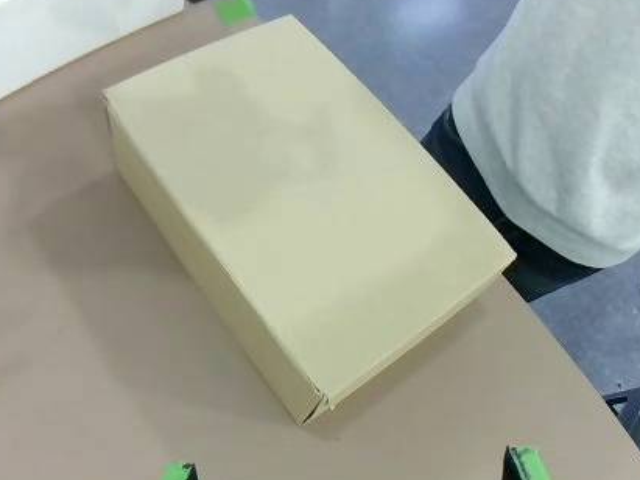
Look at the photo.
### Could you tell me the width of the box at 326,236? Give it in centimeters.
23.3

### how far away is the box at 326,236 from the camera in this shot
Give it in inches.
17.4

